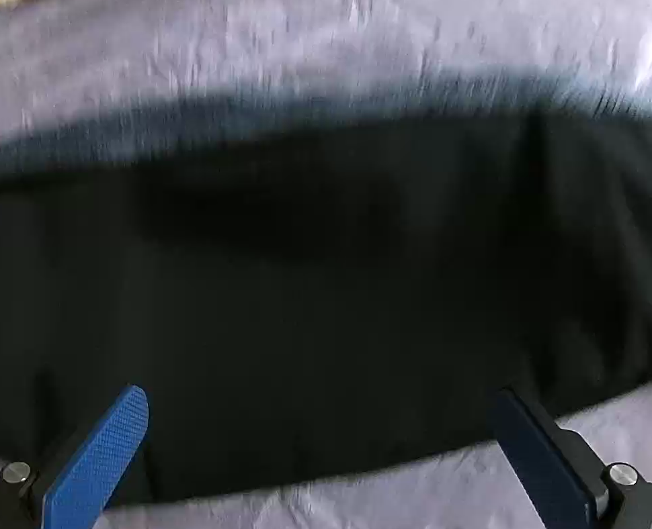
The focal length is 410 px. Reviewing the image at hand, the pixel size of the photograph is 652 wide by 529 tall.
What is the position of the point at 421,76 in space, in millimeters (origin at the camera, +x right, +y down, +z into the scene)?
(67, -130, 260)

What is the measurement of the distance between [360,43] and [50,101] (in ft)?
0.868

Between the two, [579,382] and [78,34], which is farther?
[78,34]

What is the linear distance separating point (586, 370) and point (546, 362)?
0.096 feet

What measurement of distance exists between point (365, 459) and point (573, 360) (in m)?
0.130

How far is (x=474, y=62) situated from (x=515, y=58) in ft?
0.116

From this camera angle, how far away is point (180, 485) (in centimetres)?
19.3

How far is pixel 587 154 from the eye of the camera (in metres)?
0.240

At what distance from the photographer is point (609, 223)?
0.745 ft

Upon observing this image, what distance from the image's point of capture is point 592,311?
0.694 feet

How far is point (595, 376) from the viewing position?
19.9cm

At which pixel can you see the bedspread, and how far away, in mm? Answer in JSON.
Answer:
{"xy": [382, 9], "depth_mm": 274}

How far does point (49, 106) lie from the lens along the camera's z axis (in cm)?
27.8

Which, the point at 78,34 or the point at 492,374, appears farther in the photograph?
the point at 78,34

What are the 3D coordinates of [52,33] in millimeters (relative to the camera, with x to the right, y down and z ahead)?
(-277, -237, 303)

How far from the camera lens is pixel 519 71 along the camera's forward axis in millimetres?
252

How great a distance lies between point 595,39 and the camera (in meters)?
0.262
